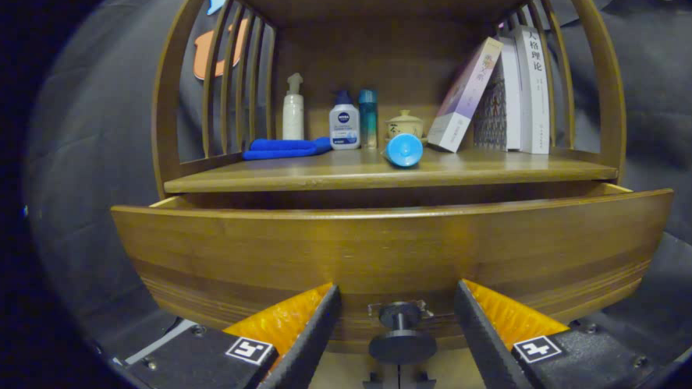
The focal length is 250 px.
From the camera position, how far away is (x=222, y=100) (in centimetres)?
35.1

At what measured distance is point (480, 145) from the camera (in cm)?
46.6

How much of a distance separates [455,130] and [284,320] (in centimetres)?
35.6

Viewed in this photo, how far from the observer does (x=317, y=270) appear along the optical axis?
0.481 feet

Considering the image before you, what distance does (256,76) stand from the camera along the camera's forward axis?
0.436 meters

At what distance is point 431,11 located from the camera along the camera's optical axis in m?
0.386

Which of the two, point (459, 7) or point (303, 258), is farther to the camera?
point (459, 7)

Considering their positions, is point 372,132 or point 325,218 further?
point 372,132

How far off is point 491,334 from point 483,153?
339mm

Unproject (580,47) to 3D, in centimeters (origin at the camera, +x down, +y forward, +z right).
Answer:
(-60.6, 40.5, 76.8)

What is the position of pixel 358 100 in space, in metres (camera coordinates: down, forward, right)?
(-0.231, 0.509, 0.020)

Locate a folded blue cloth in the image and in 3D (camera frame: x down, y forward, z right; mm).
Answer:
(285, 148), at (-88, 418, -106)

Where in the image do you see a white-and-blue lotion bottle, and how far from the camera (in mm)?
[344,121], 488 mm

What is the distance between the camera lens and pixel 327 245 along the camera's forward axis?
140 millimetres

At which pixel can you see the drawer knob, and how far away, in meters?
[402,344], 0.103 meters

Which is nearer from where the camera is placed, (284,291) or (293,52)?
(284,291)

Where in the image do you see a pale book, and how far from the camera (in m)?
[466,96], 0.322 m

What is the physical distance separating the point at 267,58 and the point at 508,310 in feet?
2.085

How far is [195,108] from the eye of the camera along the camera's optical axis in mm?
868

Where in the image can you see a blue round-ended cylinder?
[405, 150]

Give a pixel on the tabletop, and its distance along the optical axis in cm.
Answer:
(375, 173), 20.6 cm

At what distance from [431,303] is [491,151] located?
1.079 ft

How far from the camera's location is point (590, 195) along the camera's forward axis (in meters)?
0.187
